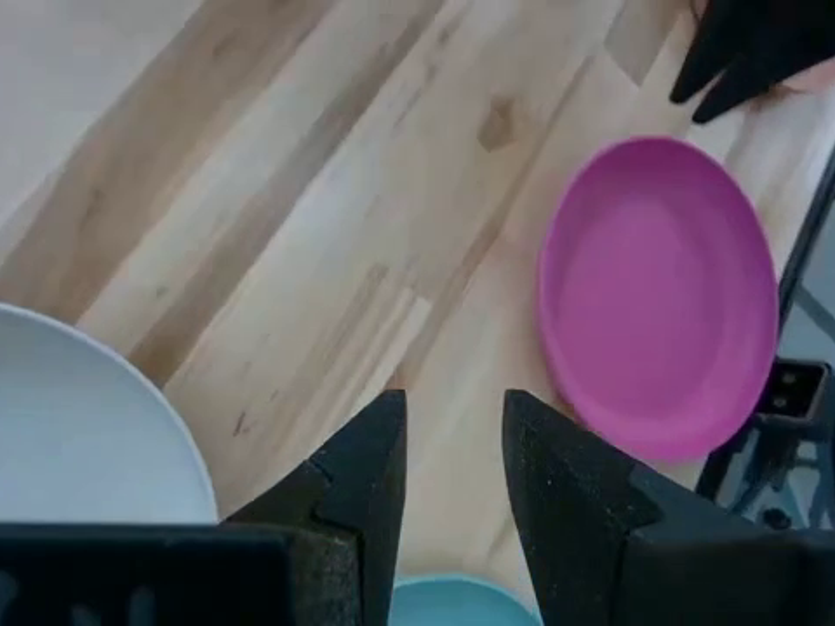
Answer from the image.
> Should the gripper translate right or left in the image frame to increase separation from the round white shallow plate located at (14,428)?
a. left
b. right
b
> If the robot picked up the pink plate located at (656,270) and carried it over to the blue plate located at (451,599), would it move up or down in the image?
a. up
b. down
b
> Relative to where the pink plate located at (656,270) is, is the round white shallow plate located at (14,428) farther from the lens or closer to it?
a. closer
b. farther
a
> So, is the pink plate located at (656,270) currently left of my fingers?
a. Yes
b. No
b
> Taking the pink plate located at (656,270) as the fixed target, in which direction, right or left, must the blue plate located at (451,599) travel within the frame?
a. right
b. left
a
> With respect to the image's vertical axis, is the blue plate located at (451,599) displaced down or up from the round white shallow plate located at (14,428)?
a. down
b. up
a
